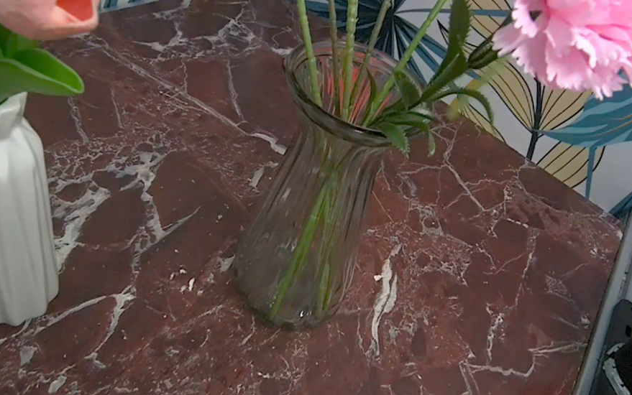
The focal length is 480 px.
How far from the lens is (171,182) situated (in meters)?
0.500

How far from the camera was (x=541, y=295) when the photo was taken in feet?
1.762

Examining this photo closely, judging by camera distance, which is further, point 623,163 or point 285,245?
point 623,163

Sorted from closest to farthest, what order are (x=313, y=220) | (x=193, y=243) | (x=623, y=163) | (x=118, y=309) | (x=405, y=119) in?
1. (x=405, y=119)
2. (x=313, y=220)
3. (x=118, y=309)
4. (x=193, y=243)
5. (x=623, y=163)

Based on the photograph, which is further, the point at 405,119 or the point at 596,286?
the point at 596,286

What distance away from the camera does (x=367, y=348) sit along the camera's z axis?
438 millimetres

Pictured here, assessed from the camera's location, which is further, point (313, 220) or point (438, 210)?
point (438, 210)

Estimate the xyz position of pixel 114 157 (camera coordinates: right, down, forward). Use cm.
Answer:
(-20.8, -4.0, 49.9)

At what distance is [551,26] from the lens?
144mm

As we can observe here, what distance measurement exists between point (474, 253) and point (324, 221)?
27.1cm

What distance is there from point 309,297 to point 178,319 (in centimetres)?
11.1

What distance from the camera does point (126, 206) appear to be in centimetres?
46.5

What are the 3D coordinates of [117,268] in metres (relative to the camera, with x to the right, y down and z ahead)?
(-0.170, 0.056, 0.421)

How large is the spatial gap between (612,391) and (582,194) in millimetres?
364

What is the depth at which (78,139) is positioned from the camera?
501 millimetres

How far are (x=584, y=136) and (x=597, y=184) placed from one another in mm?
75

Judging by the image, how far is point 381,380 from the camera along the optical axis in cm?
42.3

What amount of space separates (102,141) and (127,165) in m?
0.044

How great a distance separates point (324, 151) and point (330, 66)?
0.205 feet

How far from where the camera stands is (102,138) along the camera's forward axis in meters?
0.512

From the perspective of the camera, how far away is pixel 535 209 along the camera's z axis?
0.635 meters

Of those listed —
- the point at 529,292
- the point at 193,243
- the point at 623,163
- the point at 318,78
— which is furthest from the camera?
the point at 623,163

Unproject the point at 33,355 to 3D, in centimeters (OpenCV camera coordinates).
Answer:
(-20.5, 10.6, 36.0)
